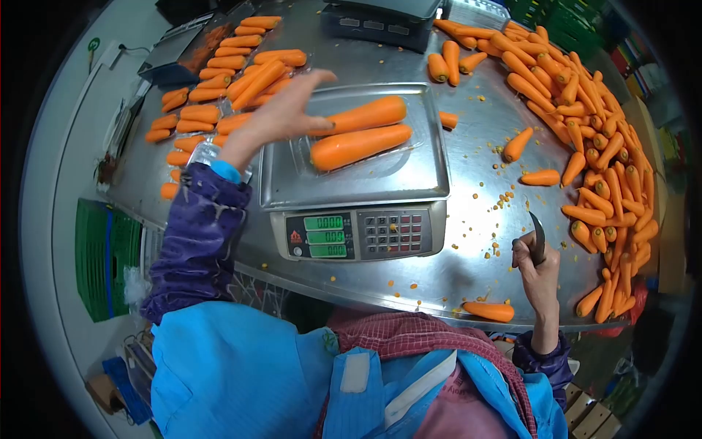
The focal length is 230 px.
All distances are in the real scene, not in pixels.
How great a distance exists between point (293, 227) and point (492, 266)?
17.35 inches

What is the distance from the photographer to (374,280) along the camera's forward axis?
46.8 cm

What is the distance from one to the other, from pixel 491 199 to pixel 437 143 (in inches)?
8.38

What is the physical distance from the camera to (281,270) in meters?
0.50

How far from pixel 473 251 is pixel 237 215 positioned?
0.46 metres

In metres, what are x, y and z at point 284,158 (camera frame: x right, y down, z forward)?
(-0.134, -0.120, 0.388)

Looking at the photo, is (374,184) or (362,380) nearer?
(362,380)

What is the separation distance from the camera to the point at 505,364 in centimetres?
18.2

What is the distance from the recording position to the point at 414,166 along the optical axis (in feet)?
1.20

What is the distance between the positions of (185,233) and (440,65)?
0.64 meters

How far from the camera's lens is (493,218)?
1.490 ft

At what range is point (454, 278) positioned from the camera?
45.6 cm

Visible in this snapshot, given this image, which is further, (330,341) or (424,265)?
(424,265)

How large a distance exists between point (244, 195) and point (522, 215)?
1.863 ft

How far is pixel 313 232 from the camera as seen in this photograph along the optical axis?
1.400 feet

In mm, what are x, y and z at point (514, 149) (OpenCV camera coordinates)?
(378, -180, 428)

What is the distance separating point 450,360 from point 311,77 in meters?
0.35

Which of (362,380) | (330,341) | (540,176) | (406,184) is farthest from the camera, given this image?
(540,176)

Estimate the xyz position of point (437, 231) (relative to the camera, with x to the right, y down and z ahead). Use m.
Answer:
(0.149, 0.013, 0.408)

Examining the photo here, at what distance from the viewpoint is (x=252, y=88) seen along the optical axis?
1.472 ft

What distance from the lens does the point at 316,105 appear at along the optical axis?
394 mm

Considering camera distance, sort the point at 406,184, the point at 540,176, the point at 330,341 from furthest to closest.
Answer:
the point at 540,176 > the point at 406,184 > the point at 330,341

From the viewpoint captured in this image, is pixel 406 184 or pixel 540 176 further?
pixel 540 176
